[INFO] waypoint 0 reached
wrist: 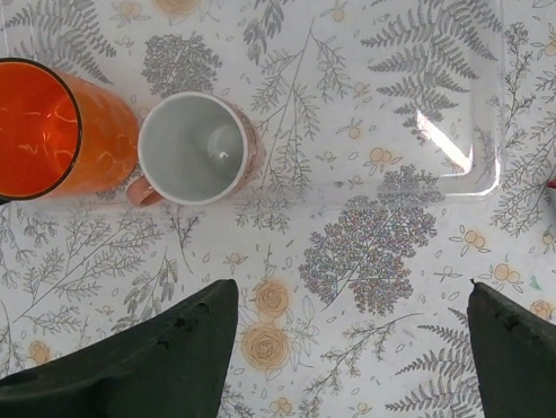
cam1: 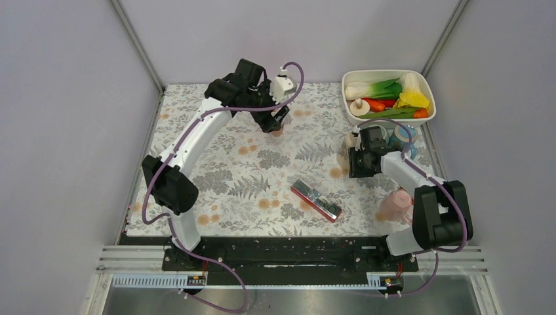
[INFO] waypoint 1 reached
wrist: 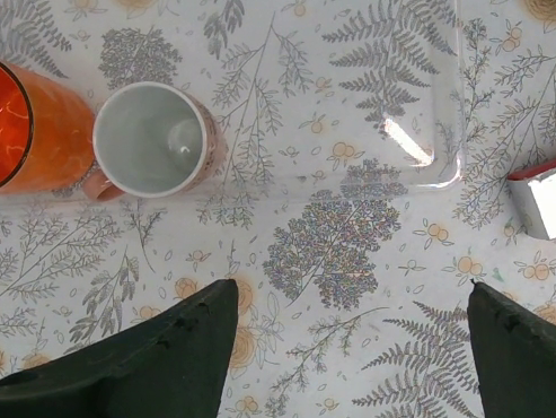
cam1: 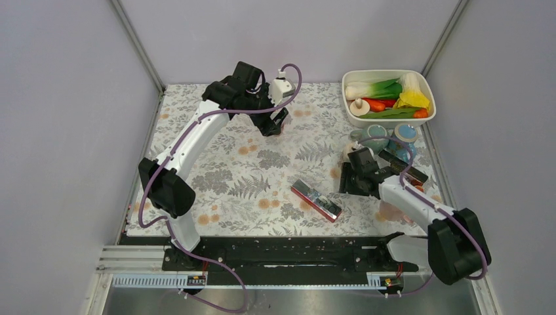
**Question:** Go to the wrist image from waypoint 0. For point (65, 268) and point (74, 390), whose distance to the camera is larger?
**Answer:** Point (65, 268).

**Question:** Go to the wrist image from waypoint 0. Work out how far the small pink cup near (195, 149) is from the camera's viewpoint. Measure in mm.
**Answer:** Approx. 387 mm.

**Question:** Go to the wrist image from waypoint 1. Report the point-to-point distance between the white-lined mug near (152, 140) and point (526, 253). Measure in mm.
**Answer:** Approx. 301 mm.

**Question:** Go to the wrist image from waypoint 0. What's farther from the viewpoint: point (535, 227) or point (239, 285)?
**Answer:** Point (239, 285).

